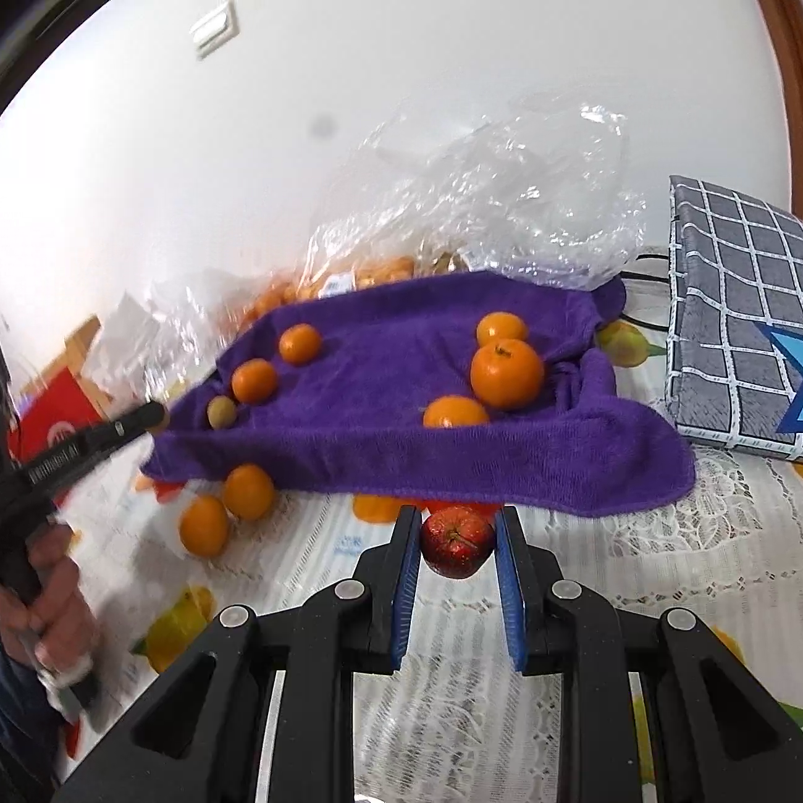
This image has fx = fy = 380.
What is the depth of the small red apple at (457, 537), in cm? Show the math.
Real size ≈ 2.3 cm
Edges: (457, 504), (457, 579)
Size in the image = 579 - 504 = 75 px
Distance from the camera = focal length · real size / size in the image = 380 · 2.3 / 75 = 11.7 cm
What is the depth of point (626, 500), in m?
0.156
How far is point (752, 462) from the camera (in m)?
0.153
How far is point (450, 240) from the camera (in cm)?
36.1
